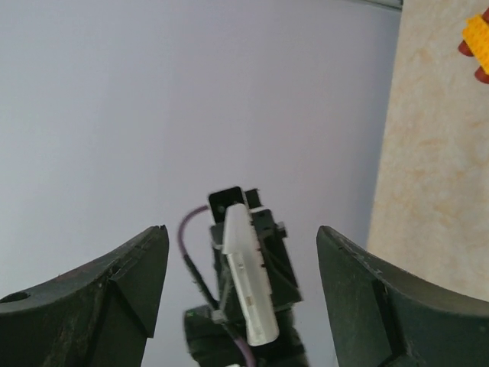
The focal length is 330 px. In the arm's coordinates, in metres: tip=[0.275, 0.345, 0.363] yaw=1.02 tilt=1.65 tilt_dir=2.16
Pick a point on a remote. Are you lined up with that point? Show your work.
Remote: pixel (248, 287)
Spot straight below the gripper: right of the picture
Error right in the picture ≈ -0.028 m
Error up in the picture ≈ -0.003 m
Picture right, in the arm's axes = (cos(yaw), sin(yaw)) = (cos(1.02), sin(1.02)) = (0.523, 0.852)
Picture up, in the arm's axes = (-sin(yaw), cos(yaw)) = (-0.852, 0.523)
Move = error right × picture right + error up × picture up = -0.028 × (0.523, 0.852) + (-0.003) × (-0.852, 0.523) = (-0.012, -0.025) m
New position = tip + move = (0.275, 0.345) + (-0.012, -0.025) = (0.263, 0.320) m
Distance to move = √((-0.012)² + (-0.025)²) = 0.028 m
Lined up (within 0.02 m)? 0.028 ≥ 0.02, so no
